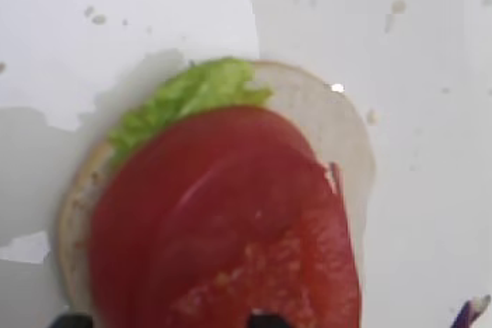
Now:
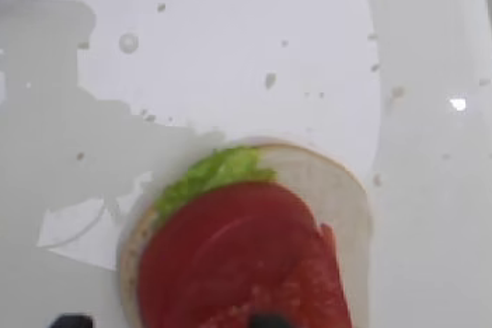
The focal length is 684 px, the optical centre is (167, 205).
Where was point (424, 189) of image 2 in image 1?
[419, 129]
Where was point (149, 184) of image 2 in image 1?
[90, 113]
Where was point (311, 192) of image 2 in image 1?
[308, 125]
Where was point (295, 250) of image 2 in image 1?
[298, 195]
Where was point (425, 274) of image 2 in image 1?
[415, 231]
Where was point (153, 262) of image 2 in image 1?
[112, 216]
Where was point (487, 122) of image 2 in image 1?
[489, 49]
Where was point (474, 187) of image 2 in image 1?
[471, 127]
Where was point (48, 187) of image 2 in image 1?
out of view
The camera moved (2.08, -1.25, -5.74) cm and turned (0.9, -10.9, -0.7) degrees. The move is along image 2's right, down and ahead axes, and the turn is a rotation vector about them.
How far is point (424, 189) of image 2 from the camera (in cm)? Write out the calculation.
Same point in image 1: (419, 129)
Lens distortion: small
Corrected for the turn = (419, 129) rotated by (-0.9, 10.9, 0.7) degrees = (580, 137)
Shift in x = 580 − 424 = 156 px
Pixels from centre = 580 − 167 = 413 px
Depth = (focal length × move right − pixels from centre × move ahead) / shift = (684 × 2.08 − 413 × (-5.74)) / 156 = (1422.72 − (-2370.62)) / 156 = 3793.34 / 156 = 24.3 cm
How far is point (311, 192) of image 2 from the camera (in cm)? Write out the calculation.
Same point in image 1: (308, 125)
Lens distortion: small
Corrected for the turn = (308, 125) rotated by (-0.9, 10.9, 0.7) degrees = (452, 134)
Shift in x = 452 − 311 = 141 px
Pixels from centre = 452 − 167 = 285 px
Depth = (focal length × move right − pixels from centre × move ahead) / shift = (684 × 2.08 − 285 × (-5.74)) / 141 = (1422.72 − (-1635.9)) / 141 = 3058.62 / 141 = 21.7 cm
